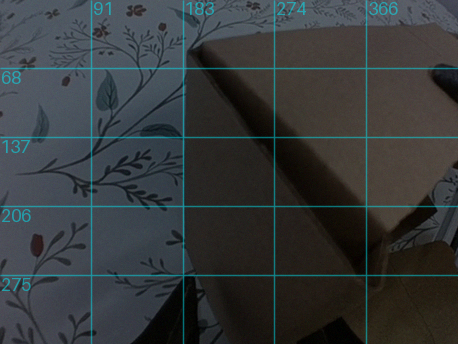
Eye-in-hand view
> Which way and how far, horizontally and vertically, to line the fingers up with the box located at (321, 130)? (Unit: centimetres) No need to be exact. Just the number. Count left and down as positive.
(-1, -6)
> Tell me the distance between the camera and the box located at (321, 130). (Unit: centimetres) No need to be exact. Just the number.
5
